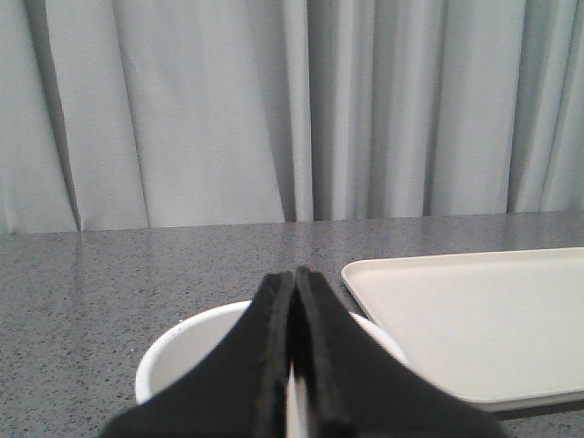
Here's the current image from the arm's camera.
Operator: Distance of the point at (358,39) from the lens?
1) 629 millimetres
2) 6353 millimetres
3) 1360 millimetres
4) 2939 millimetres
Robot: 1
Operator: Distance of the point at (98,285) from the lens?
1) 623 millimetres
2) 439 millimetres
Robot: 2
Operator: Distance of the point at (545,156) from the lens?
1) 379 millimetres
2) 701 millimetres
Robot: 2
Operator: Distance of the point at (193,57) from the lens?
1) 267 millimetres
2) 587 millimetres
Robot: 2
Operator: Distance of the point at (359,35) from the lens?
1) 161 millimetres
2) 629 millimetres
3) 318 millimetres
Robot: 2
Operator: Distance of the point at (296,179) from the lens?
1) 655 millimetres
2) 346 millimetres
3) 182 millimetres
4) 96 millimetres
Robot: 1
